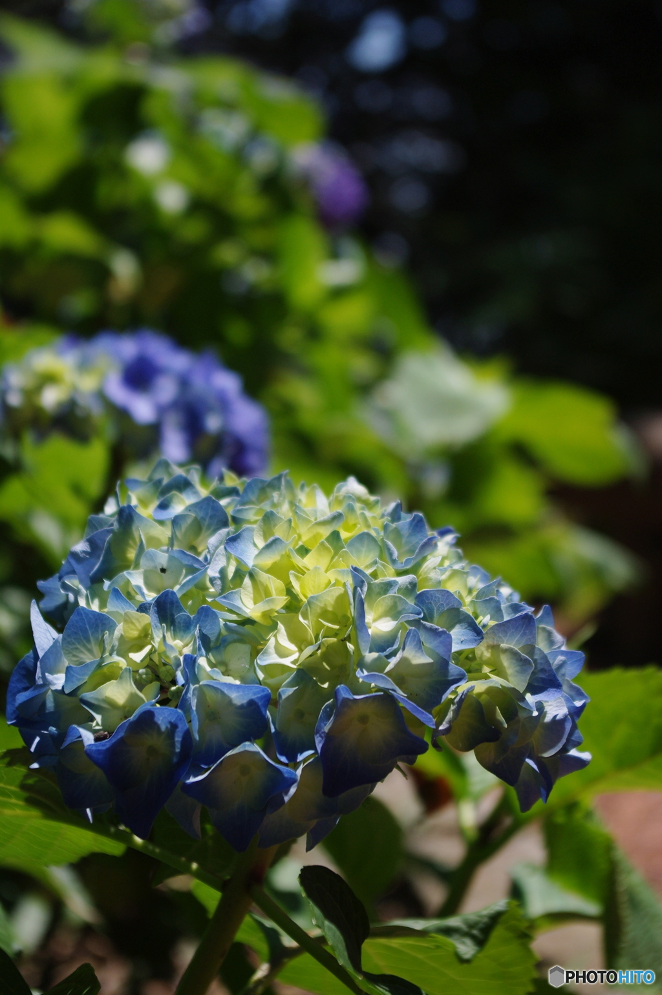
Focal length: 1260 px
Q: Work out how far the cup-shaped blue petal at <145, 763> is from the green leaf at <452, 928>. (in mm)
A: 109 mm.
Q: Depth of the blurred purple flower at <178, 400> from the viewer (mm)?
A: 510 mm.
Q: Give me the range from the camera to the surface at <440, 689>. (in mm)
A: 310 mm.
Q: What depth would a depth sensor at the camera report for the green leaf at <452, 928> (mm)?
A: 353 mm.
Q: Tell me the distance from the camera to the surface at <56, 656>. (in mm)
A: 317 mm.
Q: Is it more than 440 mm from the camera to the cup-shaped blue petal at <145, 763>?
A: Nope.
